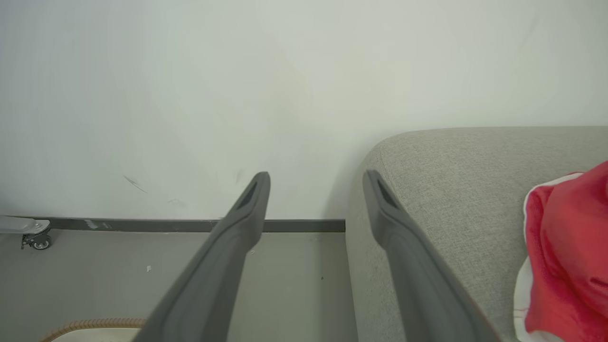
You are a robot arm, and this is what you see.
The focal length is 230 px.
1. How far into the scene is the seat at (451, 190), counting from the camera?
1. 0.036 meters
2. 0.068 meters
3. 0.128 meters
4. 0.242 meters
4
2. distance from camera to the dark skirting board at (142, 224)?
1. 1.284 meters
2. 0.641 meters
2
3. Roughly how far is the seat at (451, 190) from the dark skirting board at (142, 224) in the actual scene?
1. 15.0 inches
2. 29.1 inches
2
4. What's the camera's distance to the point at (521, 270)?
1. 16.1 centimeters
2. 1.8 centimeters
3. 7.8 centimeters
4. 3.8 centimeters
1
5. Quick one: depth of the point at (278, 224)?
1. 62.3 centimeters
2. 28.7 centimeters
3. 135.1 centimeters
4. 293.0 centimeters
1
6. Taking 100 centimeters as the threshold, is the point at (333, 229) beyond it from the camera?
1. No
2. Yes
1
